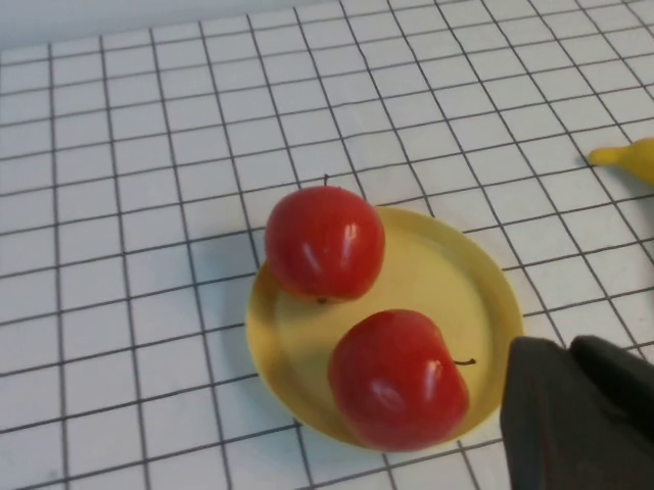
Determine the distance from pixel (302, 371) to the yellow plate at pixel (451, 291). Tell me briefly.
The 3D distance between pixel (302, 371) and the yellow plate at pixel (451, 291) comes to 12.5 cm.
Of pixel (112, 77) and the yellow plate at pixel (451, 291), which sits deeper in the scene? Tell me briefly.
For pixel (112, 77) versus the yellow plate at pixel (451, 291), the deeper object is pixel (112, 77).
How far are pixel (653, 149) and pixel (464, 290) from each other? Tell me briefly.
distance from pixel (653, 149) to pixel (464, 290) is roughly 18.9 cm
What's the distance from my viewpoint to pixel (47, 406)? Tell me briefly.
Seen from the camera, pixel (47, 406) lies at a depth of 41.8 cm.
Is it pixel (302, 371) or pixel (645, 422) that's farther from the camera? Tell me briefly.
Between pixel (302, 371) and pixel (645, 422), the more distant from the lens is pixel (302, 371).
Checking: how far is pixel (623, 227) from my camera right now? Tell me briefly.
Pixel (623, 227) appears at a camera distance of 48.5 cm.
